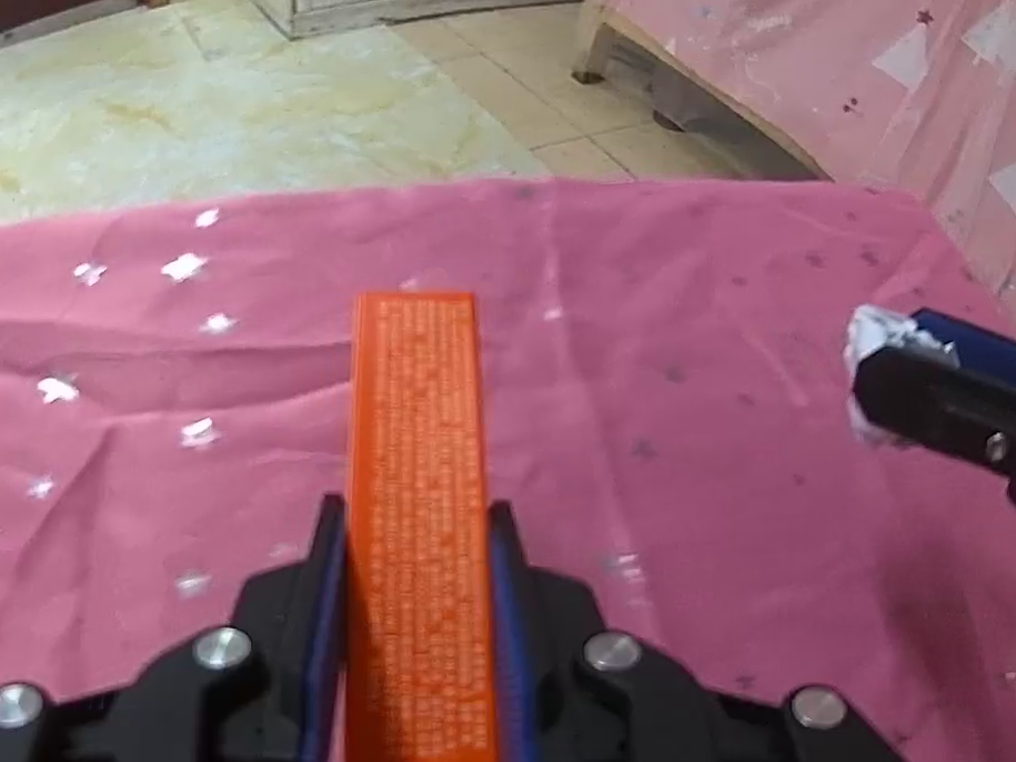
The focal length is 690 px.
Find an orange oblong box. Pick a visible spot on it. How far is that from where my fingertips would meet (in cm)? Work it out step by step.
Where the fingertips would meet: pixel (414, 540), depth ≈ 13.1 cm
Orange oblong box: pixel (419, 418), depth ≈ 11.8 cm
Ahead = object depth − fingertip depth = 11.8 − 13.1 = -1.3 cm
Right of the fingertips ≈ 0.1 cm
Down from the fingertips ≈ -2.5 cm
Distance = √(ahead² + right² + down²) = √((-1.3)² + 0.1² + (-2.5)²) = 2.8 cm
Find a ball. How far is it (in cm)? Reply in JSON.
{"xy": [879, 334], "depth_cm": 13.1}
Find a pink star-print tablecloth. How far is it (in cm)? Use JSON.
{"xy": [19, 495], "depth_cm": 17.4}
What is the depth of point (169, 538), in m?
0.171
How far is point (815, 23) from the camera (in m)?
1.159
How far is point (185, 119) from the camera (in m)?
1.654
